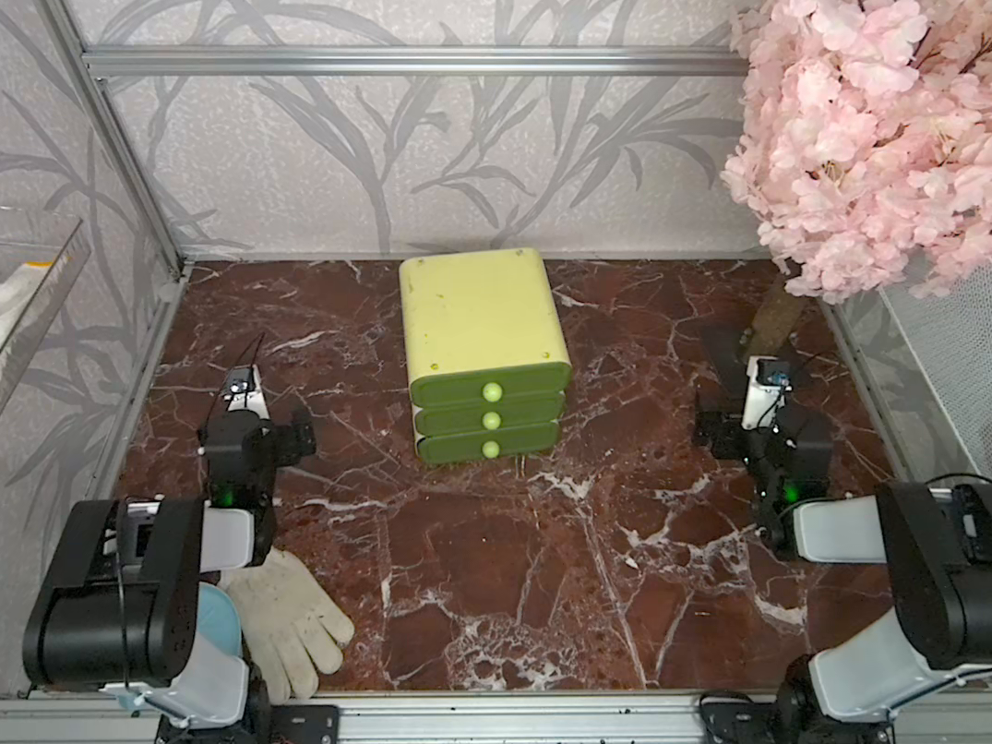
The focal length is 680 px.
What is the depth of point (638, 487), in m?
0.952
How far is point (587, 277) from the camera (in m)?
1.210
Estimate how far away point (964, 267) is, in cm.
72.2
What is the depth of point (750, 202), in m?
0.731
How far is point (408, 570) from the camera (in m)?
0.877
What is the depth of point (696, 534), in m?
0.910
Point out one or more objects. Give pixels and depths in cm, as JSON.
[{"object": "pink cherry blossom tree", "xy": [905, 125], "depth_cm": 68.1}]
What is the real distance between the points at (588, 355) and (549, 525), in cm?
29.8
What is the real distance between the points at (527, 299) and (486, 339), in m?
0.086
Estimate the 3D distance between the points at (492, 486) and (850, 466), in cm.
51.6
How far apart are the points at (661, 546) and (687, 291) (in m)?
0.474
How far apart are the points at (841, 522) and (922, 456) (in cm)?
51.5
